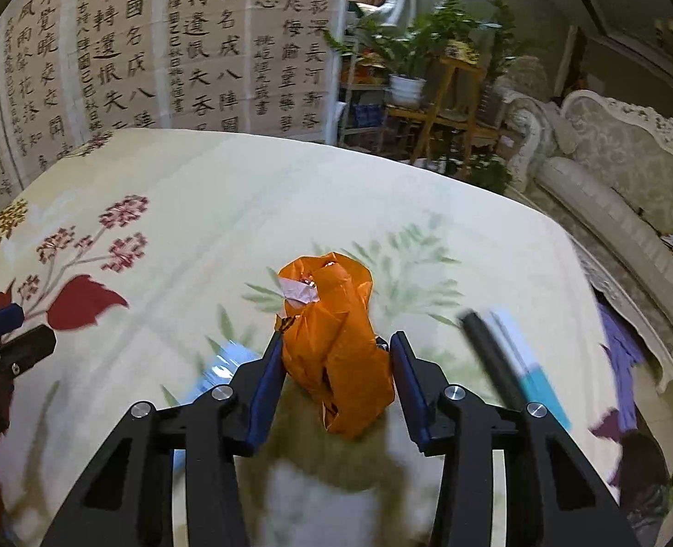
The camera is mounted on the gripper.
| the crumpled orange wrapper at (x=335, y=340) depth estimate | 0.096 m |
| camera range gap the surface at (x=125, y=173) over the surface at (x=193, y=214) | 0.048 m |
| camera depth of the surface at (x=153, y=275) | 0.166 m |
| 3D dist the crumpled orange wrapper at (x=335, y=340) to the surface at (x=469, y=188) | 0.274 m |
| relative depth the surface at (x=455, y=108) wrt the surface at (x=476, y=239) | 0.851 m |
